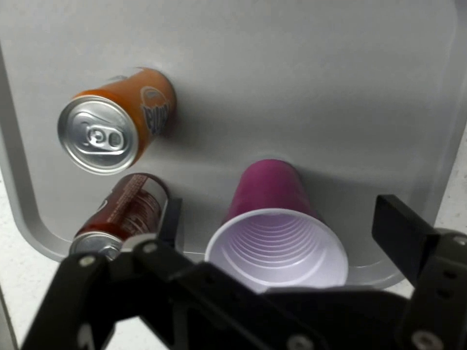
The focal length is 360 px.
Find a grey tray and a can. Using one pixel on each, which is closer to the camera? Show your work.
Grey tray: at (326, 84), depth ≈ 29.5 cm
Can: at (114, 117), depth ≈ 22.2 cm
Compare the depths: 22.2 < 29.5
Closer to the camera: can
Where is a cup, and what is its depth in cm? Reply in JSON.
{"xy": [274, 247], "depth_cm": 29.9}
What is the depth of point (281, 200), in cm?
23.1
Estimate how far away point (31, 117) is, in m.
0.342
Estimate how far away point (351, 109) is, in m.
0.302
